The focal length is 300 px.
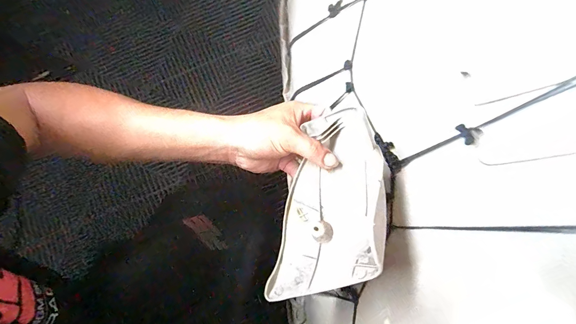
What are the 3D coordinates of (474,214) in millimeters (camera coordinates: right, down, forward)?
(200, 56, 326)

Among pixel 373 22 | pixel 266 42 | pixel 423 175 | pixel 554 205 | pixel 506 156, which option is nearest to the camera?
pixel 554 205

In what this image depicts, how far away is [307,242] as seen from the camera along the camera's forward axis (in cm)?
32.1

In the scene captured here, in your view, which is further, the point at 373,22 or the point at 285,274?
the point at 373,22

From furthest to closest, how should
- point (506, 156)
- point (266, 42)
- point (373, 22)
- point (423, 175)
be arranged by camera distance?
point (266, 42), point (373, 22), point (423, 175), point (506, 156)

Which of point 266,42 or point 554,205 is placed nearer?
point 554,205

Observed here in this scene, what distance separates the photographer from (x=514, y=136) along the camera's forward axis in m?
0.311

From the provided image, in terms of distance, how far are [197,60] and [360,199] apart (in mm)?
704

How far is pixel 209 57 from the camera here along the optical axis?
850mm

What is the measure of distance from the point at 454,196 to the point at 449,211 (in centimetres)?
1.8

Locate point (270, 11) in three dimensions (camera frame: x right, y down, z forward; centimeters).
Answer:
(-4.8, -40.1, 80.8)

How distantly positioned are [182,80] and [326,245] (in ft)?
2.341

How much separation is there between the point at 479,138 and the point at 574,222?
11.0cm

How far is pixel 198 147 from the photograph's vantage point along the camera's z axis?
1.074 ft

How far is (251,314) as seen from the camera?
1.579 feet

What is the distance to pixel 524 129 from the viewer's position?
0.306 m

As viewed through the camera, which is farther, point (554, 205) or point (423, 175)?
point (423, 175)

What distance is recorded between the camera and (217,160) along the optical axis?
0.340 meters

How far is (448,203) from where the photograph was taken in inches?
13.67

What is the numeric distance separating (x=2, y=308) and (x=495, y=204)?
42.5cm

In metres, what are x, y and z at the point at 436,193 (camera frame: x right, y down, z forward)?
(0.175, 0.037, 0.359)

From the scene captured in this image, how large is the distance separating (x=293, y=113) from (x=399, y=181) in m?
0.166

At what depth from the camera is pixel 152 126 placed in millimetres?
325
